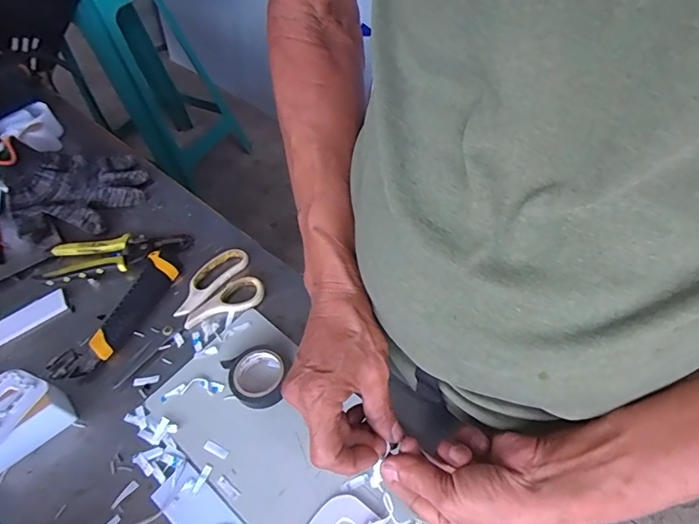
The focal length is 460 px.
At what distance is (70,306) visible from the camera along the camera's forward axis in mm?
555

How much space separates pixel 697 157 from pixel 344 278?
238 mm

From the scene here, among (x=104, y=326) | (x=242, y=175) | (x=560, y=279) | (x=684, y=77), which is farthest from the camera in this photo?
(x=242, y=175)

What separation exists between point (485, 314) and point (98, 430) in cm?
40.4

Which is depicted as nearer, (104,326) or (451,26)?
(451,26)

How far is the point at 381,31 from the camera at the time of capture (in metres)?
0.277

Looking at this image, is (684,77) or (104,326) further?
(104,326)

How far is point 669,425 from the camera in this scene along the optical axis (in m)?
0.265

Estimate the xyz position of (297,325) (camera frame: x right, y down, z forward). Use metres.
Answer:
(-0.055, 0.068, 0.501)

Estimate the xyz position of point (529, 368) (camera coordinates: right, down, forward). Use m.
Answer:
(0.101, 0.060, 0.253)

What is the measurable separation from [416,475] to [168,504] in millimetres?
227

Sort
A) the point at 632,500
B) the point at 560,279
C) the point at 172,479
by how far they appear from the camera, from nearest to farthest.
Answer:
1. the point at 560,279
2. the point at 632,500
3. the point at 172,479

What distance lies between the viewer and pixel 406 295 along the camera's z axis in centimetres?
28.3

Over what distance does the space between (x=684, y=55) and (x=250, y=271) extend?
47.7 centimetres

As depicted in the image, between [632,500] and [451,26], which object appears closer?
[451,26]

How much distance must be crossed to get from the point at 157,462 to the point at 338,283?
0.249 metres

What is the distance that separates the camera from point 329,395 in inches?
12.46

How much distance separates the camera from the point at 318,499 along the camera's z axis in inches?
15.43

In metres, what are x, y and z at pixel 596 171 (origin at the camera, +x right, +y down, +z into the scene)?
(0.107, -0.039, 0.192)

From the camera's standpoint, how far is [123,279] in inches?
22.72

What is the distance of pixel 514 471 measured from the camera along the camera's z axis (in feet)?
0.967

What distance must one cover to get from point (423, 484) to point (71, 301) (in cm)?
46.0

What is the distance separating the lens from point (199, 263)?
574 mm
